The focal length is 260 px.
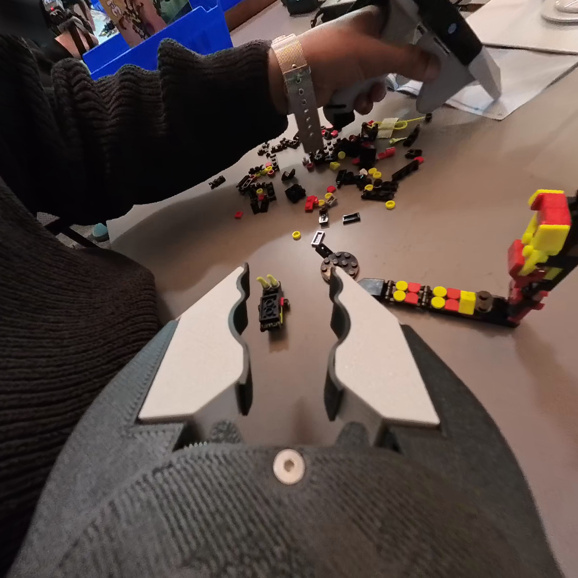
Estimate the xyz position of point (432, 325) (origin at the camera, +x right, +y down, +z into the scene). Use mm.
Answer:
(98, 25, 173)

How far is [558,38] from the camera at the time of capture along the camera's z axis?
26.1 centimetres

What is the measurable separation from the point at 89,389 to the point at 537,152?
1.233 feet

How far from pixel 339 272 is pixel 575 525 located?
6.13 inches

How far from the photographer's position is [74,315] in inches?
7.20

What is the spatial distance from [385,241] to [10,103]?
0.345 metres

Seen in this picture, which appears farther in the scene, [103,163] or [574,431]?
[103,163]

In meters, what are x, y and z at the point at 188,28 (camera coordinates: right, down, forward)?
(-0.163, -0.426, 0.422)

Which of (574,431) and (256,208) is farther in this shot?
(256,208)

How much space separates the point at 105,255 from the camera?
0.275m

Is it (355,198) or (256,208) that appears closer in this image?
(355,198)

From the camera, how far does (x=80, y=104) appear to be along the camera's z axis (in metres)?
0.242

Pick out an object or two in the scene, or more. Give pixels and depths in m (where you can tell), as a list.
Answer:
- round dark plate (344, 263)
- dark knitted sleeve (84, 124): 0.247 m

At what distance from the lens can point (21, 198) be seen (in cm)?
24.8

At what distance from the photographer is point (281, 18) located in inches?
22.64

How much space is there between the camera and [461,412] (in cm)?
6.3

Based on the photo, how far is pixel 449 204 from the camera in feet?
0.704

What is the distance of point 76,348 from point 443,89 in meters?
0.369
